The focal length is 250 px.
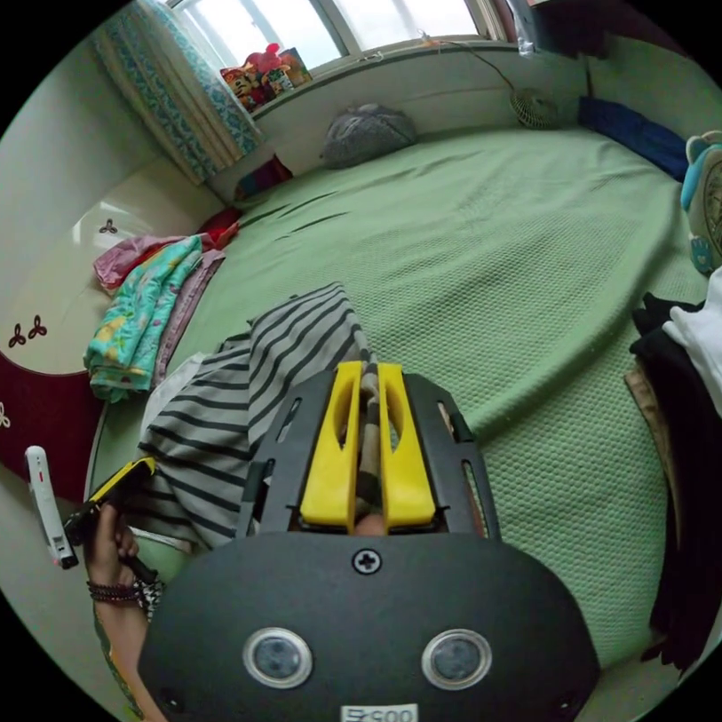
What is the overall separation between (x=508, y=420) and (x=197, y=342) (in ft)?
2.21

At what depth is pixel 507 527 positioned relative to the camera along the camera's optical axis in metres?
0.17

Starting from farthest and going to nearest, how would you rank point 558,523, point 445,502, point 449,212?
1. point 449,212
2. point 558,523
3. point 445,502

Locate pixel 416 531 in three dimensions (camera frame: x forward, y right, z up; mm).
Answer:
(57, 15, -46)

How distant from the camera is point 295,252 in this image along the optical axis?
576 mm

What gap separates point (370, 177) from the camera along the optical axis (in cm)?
71.7

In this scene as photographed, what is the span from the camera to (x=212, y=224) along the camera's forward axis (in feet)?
3.17

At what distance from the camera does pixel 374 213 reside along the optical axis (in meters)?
0.54

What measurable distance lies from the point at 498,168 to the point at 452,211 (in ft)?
0.95

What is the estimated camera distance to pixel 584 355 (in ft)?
0.64

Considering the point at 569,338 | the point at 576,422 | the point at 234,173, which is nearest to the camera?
the point at 576,422

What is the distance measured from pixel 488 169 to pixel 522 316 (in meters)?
0.54

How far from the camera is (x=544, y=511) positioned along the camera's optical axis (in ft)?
0.52

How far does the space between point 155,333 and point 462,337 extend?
736mm

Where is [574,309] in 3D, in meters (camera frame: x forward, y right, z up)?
(0.234, 0.261, 0.068)

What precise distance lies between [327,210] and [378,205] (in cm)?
18.2

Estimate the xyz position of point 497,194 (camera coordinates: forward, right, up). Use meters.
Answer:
(0.421, 0.289, 0.364)

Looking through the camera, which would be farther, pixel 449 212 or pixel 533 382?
pixel 449 212

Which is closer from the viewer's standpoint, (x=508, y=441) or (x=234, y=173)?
(x=508, y=441)

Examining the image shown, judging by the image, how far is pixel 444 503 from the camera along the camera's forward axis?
58mm

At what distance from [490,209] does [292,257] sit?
0.45 metres

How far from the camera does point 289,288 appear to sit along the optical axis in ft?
1.60
